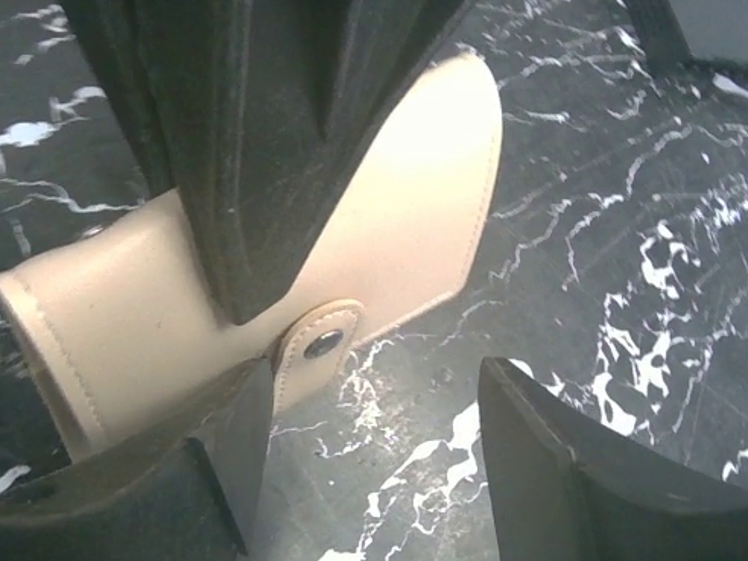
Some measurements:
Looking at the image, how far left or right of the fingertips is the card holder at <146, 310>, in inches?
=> Something like 1.2 inches to the left.
